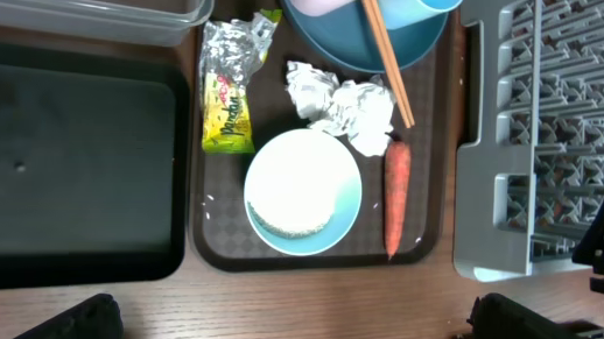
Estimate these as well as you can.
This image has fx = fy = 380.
Operator: After spinning the image a full circle, would the black tray near x=55, y=138 lie right or left of centre? Answer in JSON.
Robot: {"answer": "left"}
Operator: To have a horizontal scan of the image reach the foil snack wrapper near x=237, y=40 only after the carrot, should it begin at the left or right edge? Answer in JSON.
Robot: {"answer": "right"}
Operator: If I poke the left side of the foil snack wrapper, as seen in the image, does it move closer to the carrot? Answer in JSON.
Robot: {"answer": "yes"}
Operator: Using the usual image convention with the origin at the top-left corner, which has a smaller row index: the foil snack wrapper or the carrot? Answer in JSON.
Robot: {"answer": "the foil snack wrapper"}
